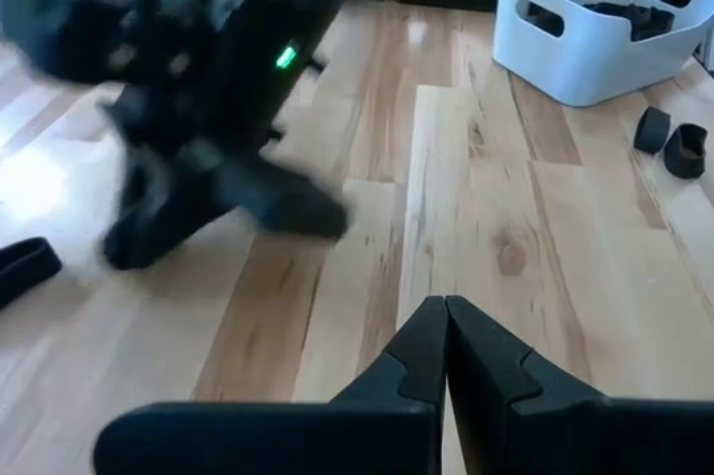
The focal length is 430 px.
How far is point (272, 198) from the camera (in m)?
0.150
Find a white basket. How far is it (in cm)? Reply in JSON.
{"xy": [584, 65], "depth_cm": 35.7}
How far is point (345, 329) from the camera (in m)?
0.217
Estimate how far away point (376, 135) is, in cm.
33.3
